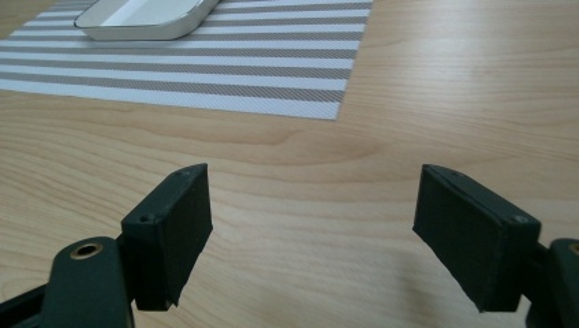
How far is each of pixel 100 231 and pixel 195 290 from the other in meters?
0.07

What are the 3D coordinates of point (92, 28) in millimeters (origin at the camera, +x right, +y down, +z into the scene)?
(-194, -133, 290)

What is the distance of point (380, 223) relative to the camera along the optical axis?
135mm

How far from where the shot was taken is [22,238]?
0.17 meters

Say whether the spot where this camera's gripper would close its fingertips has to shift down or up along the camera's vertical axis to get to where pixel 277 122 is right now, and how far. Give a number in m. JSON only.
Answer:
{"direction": "up", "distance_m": 0.032}

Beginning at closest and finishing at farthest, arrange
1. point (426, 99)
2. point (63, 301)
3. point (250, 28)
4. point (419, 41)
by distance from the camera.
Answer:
point (63, 301) < point (426, 99) < point (419, 41) < point (250, 28)

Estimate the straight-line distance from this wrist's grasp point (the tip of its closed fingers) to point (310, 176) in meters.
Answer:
0.04

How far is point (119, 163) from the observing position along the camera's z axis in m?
0.19

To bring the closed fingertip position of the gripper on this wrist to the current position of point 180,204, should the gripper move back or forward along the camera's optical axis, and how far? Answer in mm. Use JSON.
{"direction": "back", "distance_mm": 39}

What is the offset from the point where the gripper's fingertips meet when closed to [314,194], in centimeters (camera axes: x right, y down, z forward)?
(0.4, 0.9, 3.8)

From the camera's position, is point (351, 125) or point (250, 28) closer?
point (351, 125)

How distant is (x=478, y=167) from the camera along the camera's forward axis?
141 mm

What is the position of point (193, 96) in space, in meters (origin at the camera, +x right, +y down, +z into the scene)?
(-0.071, -0.050, 0.220)

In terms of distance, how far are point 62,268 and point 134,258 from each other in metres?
0.01

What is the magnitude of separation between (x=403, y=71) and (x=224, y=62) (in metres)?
0.14

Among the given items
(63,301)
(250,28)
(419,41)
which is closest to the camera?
(63,301)

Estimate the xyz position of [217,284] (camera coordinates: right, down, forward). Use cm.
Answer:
(-3.2, 5.4, 13.3)

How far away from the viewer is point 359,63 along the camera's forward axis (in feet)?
0.67

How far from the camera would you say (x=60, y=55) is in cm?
31.3

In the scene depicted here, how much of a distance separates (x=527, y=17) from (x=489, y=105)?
90 mm

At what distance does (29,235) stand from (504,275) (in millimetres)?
228

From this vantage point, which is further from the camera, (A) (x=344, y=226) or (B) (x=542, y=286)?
(A) (x=344, y=226)

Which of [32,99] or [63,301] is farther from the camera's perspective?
[32,99]

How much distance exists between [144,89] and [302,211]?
0.578 feet

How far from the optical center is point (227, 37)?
0.26m

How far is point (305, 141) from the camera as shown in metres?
0.17

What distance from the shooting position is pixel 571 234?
4.57 inches
